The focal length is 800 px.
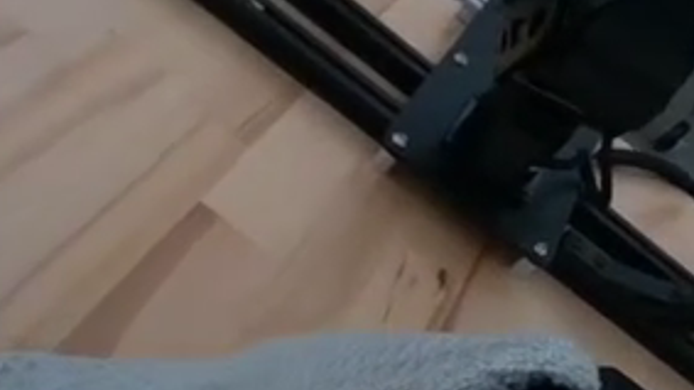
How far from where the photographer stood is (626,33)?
378mm

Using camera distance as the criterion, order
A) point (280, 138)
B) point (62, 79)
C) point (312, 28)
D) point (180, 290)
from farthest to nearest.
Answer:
point (312, 28)
point (280, 138)
point (62, 79)
point (180, 290)

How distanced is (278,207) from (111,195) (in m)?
0.08

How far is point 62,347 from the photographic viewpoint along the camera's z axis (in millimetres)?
347

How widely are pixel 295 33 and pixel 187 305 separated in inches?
7.57

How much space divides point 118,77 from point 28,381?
18.9 centimetres

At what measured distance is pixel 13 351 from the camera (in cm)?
33.7

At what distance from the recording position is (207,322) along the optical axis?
14.94 inches

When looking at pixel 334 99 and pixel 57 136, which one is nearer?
pixel 57 136

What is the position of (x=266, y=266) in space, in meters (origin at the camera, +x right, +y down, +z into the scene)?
(-0.038, 0.036, 0.411)

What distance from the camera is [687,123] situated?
2517mm

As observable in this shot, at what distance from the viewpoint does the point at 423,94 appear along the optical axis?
508mm

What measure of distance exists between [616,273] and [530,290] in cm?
5.8

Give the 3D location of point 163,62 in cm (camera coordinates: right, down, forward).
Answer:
(-9.4, -6.9, 46.3)

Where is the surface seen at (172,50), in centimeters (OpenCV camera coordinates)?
(-9.1, -7.7, 47.3)

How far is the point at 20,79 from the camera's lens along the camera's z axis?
0.42 m

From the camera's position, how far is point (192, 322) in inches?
14.82

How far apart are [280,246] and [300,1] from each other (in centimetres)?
18.4

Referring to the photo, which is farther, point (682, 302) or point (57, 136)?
point (682, 302)

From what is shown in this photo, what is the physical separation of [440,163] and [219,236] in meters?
0.14

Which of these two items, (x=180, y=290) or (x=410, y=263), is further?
(x=410, y=263)

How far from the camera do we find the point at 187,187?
1.379 ft

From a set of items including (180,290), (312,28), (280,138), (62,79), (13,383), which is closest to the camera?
(13,383)
